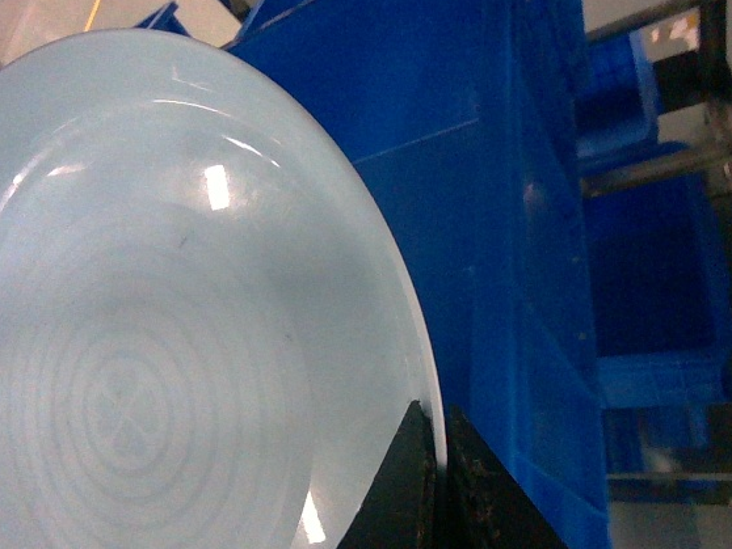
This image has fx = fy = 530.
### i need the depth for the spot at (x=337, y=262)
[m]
0.110 meters

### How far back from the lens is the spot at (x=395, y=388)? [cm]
10.1 centimeters

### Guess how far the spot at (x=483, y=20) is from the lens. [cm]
27.7 centimeters

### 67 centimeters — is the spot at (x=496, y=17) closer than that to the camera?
yes

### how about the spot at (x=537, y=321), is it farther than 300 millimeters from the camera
no

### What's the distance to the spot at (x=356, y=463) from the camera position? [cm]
10.7 centimeters

